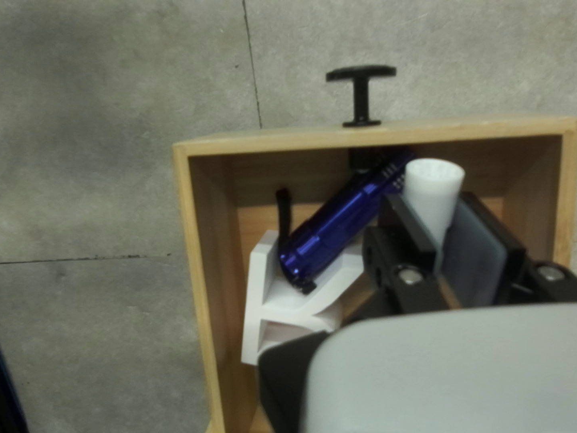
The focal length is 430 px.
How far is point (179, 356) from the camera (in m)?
0.424
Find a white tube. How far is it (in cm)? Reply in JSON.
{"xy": [434, 188], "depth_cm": 14.2}
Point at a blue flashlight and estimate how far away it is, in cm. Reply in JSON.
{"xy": [342, 217], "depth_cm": 21.7}
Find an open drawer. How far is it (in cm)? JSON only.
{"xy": [375, 136], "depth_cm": 16.9}
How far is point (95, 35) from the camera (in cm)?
32.1
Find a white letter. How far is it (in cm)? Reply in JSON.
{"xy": [259, 276], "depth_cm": 22.7}
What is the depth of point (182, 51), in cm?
31.3
